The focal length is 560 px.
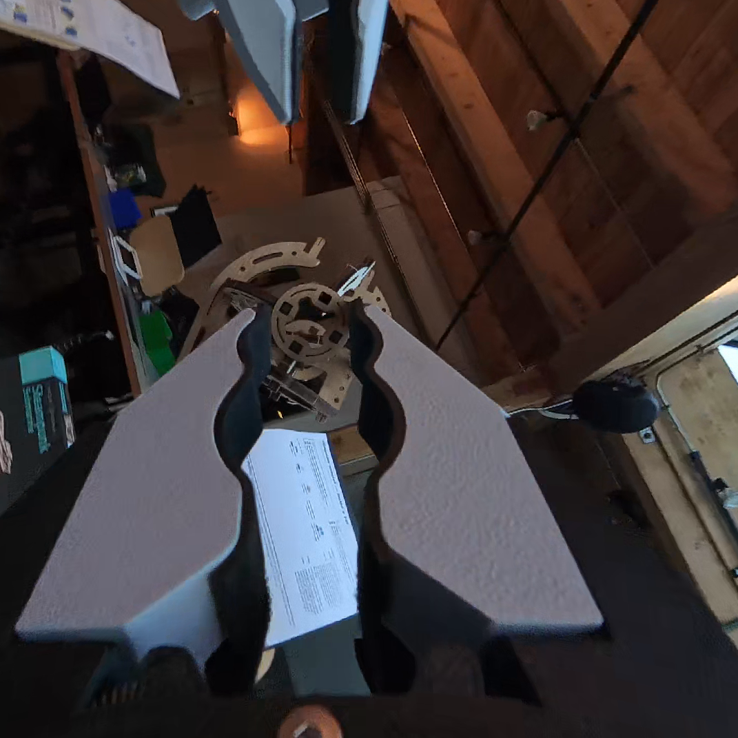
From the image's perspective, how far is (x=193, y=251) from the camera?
2.317m

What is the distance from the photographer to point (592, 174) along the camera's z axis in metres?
3.402

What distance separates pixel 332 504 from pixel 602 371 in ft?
8.260

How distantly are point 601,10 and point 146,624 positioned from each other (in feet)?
11.530

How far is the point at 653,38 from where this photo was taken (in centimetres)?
275.1

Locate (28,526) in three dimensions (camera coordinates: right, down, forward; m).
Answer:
(-0.047, 0.021, 0.072)

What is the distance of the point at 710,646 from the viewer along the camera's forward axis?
0.066 metres

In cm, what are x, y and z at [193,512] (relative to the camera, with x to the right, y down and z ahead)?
(-2.5, 2.0, 7.6)

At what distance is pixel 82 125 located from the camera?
2.351 m

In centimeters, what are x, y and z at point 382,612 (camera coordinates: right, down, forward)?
(0.2, 3.4, 8.0)

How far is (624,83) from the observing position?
2685mm

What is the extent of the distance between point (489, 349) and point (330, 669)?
2.833 meters

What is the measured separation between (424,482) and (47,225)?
2962 millimetres

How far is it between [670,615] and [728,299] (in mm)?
2746

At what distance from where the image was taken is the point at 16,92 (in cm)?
307.2

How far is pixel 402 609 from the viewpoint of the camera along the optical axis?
73 millimetres

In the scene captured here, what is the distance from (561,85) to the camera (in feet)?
11.259
